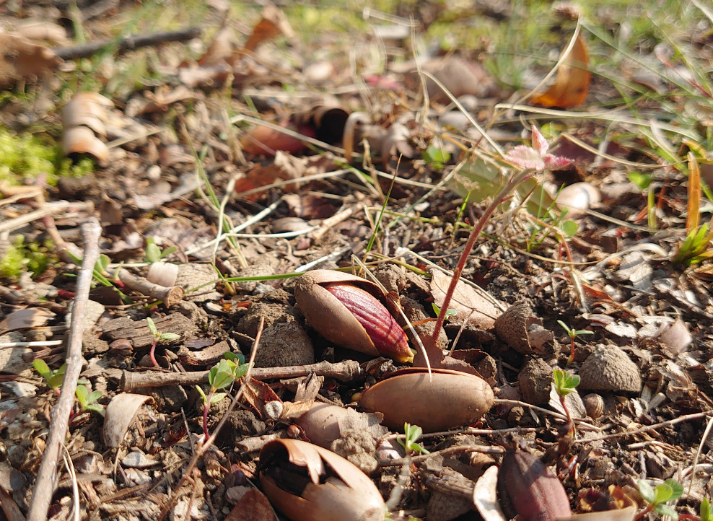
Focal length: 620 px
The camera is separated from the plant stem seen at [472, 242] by 11 centimeters.
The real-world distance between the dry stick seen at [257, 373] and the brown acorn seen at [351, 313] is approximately 2 centimeters.
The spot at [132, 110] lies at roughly 21 centimeters from the camera.
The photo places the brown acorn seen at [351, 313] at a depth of 12 centimeters.
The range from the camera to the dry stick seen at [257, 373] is 12 centimeters.
